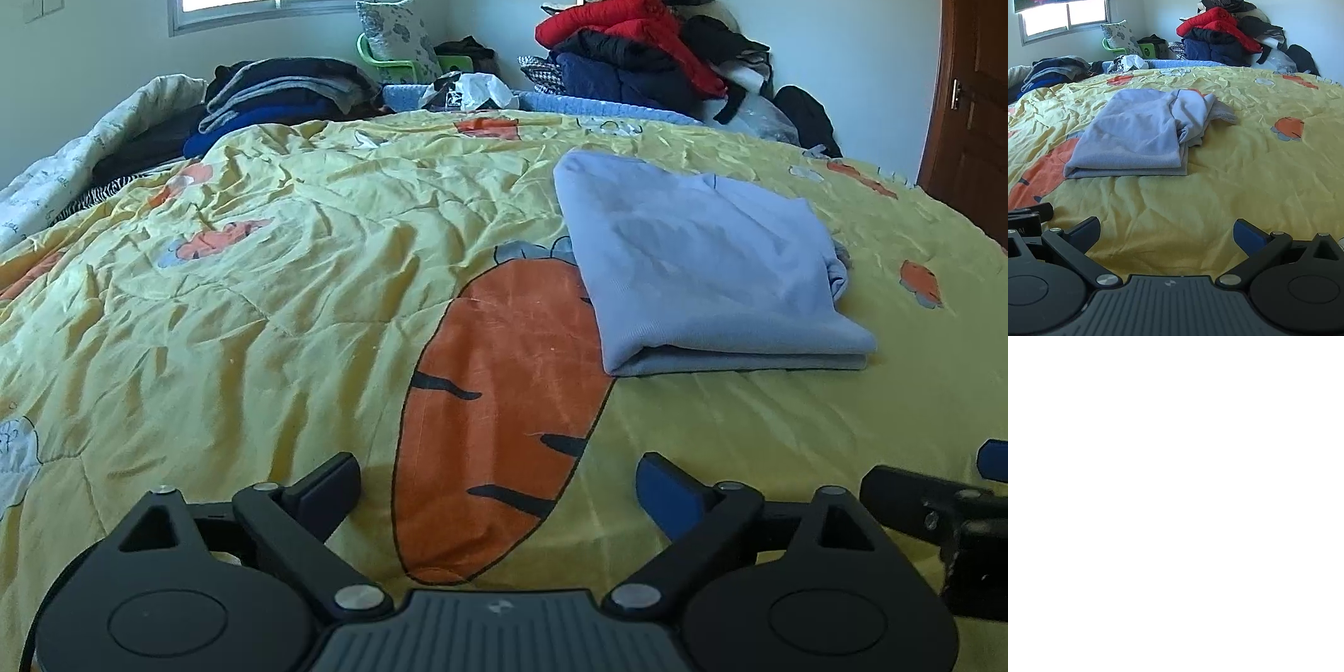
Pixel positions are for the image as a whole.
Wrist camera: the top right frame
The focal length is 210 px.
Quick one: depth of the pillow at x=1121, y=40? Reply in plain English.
It's 74.8 inches away.
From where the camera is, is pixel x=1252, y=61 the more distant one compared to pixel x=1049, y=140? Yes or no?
Yes
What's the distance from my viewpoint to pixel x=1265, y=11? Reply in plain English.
Maybe 58.6 inches.
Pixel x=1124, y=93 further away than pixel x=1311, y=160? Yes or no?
Yes
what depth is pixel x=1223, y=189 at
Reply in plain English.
Close to 7.9 inches.
